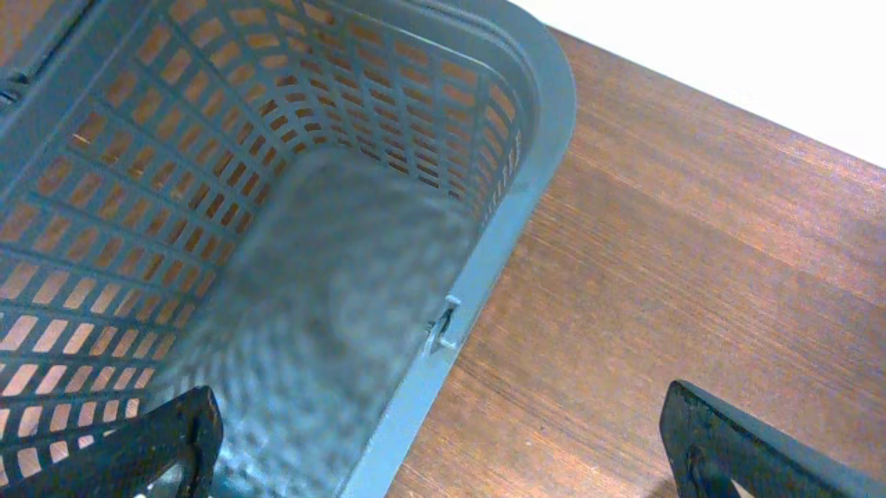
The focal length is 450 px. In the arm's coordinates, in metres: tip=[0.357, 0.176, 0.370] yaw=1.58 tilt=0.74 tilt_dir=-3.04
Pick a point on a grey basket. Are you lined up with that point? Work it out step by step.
Grey basket: pixel (186, 104)
Where the gripper would land, going straight down: (472, 384)
Offset right in the image ≈ -0.202 m
Offset up in the image ≈ 0.196 m
Image right, in the arm's axes = (cos(yaw), sin(yaw)) = (cos(1.58), sin(1.58)) = (-0.009, 1.000)
Image up, in the arm's axes = (-sin(yaw), cos(yaw)) = (-1.000, -0.009)
Move = offset right * image right + offset up * image up = -0.202 * (-0.009, 1.000) + 0.196 * (-1.000, -0.009) = (-0.194, -0.204) m
Target = tip + move = (0.357, 0.176) + (-0.194, -0.204) = (0.163, -0.028) m
Distance to move = sqrt((-0.194)^2 + (-0.204)^2) = 0.282 m
Lined up (within 0.02 m)? 0.282 >= 0.02, so no
